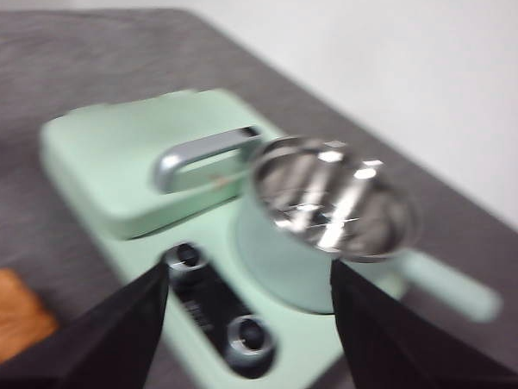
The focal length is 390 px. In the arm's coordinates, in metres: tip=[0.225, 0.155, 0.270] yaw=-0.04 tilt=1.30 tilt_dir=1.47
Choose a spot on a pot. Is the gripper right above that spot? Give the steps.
Pot: pixel (328, 225)
Spot straight below the gripper: below the picture
Gap right in the picture ≈ 0.123 m
Gap up in the picture ≈ 0.219 m
Picture right, in the arm's axes = (cos(yaw), sin(yaw)) = (cos(-0.04), sin(-0.04)) = (0.999, -0.040)
Picture up, in the arm's axes = (-sin(yaw), cos(yaw)) = (0.040, 0.999)
Move = gap right × picture right + gap up × picture up = 0.123 × (0.999, -0.040) + 0.219 × (0.040, 0.999) = (0.132, 0.214) m
Target = tip + move = (0.225, 0.155) + (0.132, 0.214) = (0.357, 0.369) m
Length of the move = √(0.132² + 0.214²) = 0.251 m
Lined up (within 0.02 m)? 0.251 ≥ 0.02, so no
